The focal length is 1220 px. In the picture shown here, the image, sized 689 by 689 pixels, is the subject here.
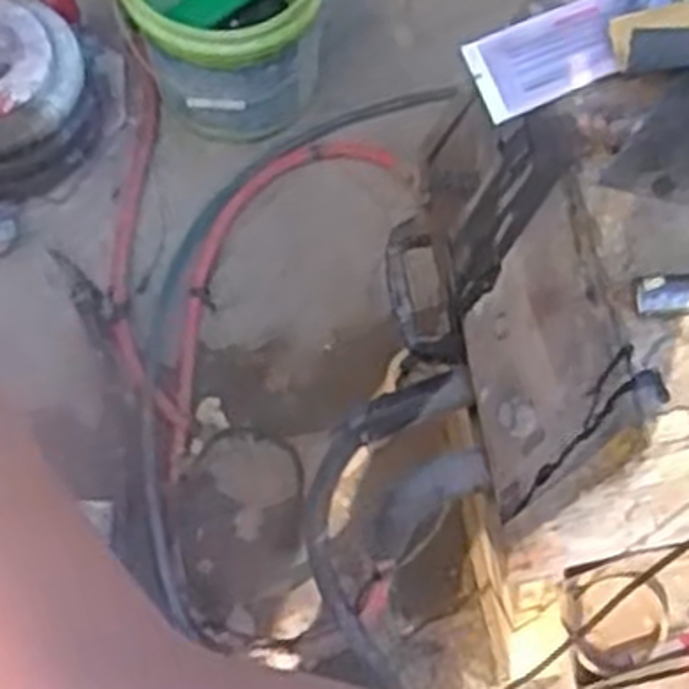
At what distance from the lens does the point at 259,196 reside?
171.0cm

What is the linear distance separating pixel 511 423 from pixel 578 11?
0.315 metres

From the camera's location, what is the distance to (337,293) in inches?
63.94

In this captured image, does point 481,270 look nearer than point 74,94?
Yes

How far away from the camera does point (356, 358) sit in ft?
5.178

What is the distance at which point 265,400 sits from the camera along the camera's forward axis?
1.573m

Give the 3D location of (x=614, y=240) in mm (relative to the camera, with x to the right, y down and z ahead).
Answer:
(187, -72, 837)

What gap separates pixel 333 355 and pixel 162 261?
0.275 meters

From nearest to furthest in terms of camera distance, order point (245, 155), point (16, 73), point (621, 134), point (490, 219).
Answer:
point (621, 134) → point (490, 219) → point (16, 73) → point (245, 155)

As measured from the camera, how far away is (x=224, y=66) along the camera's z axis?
1.565 meters

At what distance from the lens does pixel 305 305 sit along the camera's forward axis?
1628 millimetres

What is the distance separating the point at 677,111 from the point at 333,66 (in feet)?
3.367

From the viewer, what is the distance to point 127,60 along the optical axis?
1772mm

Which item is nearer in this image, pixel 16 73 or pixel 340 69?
pixel 16 73

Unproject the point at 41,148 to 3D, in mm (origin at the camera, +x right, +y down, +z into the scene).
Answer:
(-382, -248, 1615)

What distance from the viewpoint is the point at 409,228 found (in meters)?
1.158

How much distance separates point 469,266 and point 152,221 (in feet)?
2.621

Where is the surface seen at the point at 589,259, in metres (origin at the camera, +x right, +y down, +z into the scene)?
(0.170, -0.059, 0.838)

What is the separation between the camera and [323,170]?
172.0 cm

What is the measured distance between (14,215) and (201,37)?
34.7cm

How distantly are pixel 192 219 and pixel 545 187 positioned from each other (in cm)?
87.8

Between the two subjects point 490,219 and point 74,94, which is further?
point 74,94

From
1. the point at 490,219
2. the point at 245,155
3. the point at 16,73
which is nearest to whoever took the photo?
the point at 490,219
